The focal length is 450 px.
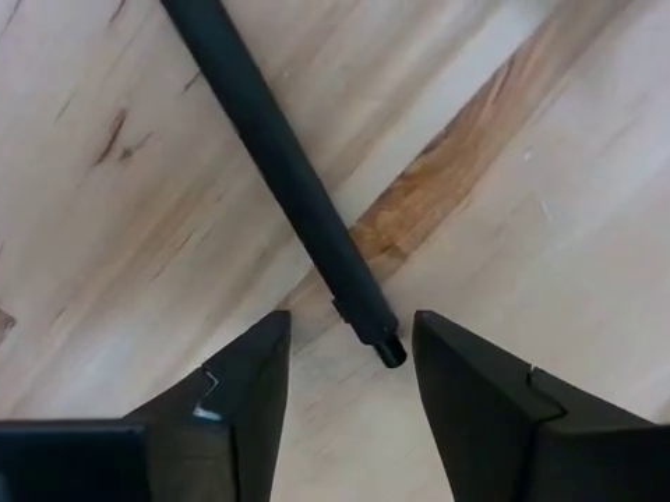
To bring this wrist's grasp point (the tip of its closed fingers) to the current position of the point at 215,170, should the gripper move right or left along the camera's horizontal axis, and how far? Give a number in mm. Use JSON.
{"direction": "left", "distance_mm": 31}

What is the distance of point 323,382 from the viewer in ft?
0.373

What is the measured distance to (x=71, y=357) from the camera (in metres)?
0.106

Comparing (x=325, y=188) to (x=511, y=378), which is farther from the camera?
(x=325, y=188)

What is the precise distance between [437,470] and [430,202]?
0.077 m

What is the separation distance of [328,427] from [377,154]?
7.1cm

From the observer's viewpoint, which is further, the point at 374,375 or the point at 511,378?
the point at 374,375

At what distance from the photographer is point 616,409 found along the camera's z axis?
63 millimetres

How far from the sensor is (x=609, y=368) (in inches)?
4.73

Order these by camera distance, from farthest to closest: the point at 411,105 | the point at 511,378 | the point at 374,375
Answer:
the point at 374,375 → the point at 411,105 → the point at 511,378

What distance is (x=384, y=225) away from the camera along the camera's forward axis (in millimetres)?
102

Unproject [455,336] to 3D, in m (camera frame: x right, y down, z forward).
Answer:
(0.023, 0.017, 0.088)

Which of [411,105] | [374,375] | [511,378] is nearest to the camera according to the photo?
[511,378]

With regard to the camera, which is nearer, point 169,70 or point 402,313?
point 169,70

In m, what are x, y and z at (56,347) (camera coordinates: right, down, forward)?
(-0.066, 0.023, 0.105)

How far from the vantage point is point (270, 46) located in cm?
8.8

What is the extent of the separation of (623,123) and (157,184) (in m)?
0.101

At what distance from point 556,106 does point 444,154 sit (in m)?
0.025

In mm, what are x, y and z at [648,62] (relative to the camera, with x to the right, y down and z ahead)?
(65, -39, 96)

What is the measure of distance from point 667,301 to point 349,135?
9.1 cm

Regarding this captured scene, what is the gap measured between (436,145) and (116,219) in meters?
0.071

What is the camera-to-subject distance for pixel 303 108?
9.3 centimetres

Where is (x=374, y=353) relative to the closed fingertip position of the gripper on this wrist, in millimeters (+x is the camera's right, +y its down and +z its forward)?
(4, 5, 3)

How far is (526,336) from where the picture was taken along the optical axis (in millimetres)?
115

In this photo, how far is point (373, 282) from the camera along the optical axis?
0.104 meters

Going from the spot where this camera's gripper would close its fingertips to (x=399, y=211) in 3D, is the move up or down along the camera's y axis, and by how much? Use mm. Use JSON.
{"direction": "up", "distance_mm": 29}

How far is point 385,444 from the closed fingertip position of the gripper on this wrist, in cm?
3.5
